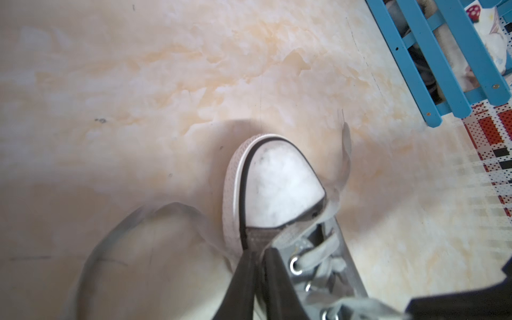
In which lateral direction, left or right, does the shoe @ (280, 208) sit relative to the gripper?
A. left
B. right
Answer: B. right
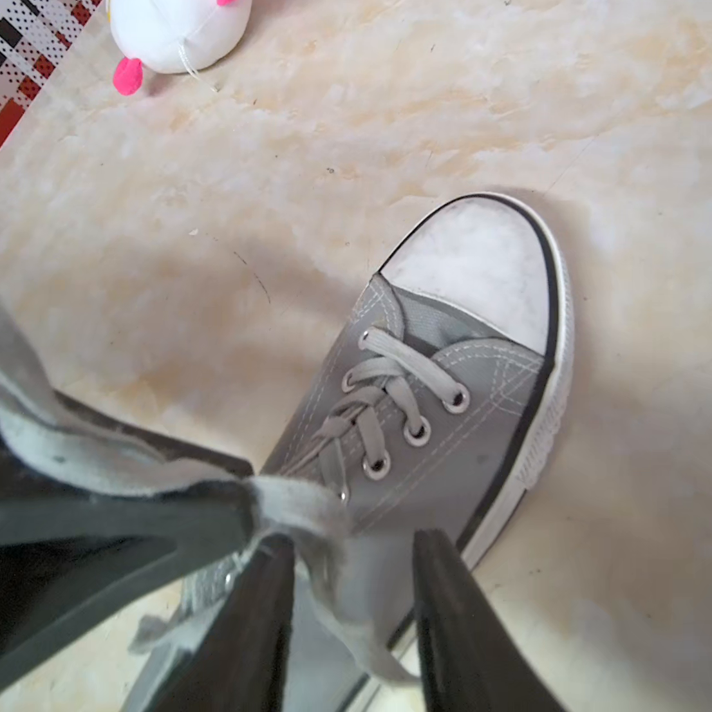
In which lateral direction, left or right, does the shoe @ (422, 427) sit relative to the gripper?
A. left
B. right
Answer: B. right
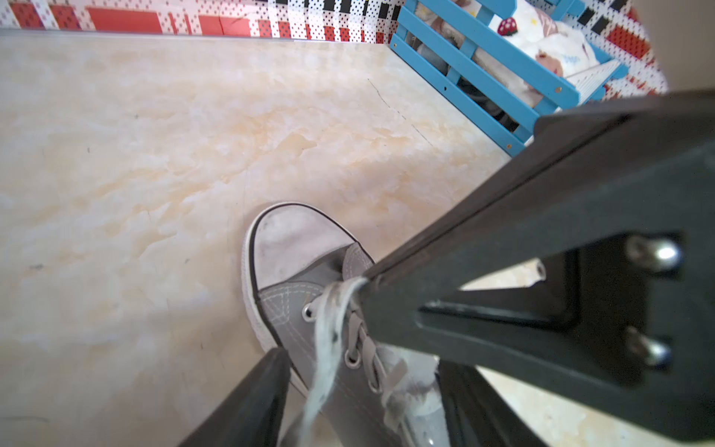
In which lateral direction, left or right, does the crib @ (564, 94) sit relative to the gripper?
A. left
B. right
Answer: B. right
